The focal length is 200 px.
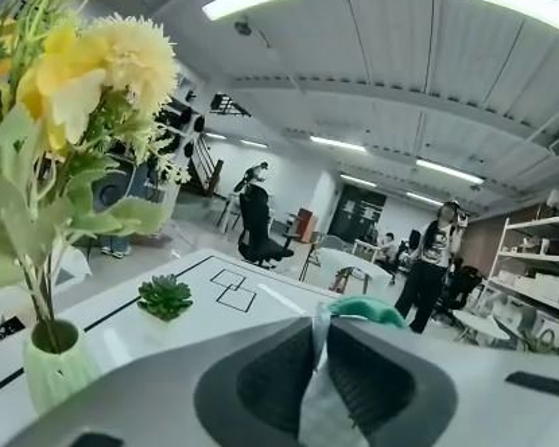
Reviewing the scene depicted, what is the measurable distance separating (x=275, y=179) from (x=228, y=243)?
191.9 cm

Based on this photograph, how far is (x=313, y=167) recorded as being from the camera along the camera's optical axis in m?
4.32

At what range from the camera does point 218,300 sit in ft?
1.30

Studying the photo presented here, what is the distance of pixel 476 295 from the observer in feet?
7.40

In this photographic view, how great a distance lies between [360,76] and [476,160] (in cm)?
246.3

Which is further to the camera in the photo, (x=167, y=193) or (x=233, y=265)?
(x=167, y=193)

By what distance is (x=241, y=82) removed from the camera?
3.31 meters

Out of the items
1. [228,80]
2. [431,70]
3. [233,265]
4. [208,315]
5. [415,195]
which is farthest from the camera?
[415,195]

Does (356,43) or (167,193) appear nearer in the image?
(356,43)

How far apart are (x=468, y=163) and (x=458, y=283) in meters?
2.16

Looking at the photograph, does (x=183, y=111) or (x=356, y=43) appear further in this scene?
(x=183, y=111)

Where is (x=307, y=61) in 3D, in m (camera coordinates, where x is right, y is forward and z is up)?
(0.288, 2.240, 2.145)

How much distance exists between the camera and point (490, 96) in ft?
3.94

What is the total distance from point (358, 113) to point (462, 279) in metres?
3.29

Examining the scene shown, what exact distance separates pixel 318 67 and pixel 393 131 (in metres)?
1.68

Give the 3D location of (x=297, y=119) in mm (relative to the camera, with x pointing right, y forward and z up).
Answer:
(316, 4059, 2235)

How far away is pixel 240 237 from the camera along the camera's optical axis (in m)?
2.26

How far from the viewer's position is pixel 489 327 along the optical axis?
0.92 metres

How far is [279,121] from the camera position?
4.24 m

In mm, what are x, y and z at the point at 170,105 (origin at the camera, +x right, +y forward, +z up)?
(-1579, 2532, 1611)

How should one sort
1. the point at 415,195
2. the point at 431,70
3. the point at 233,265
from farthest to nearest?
the point at 415,195
the point at 431,70
the point at 233,265

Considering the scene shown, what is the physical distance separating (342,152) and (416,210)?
7.117 ft

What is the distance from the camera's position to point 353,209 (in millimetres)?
4576
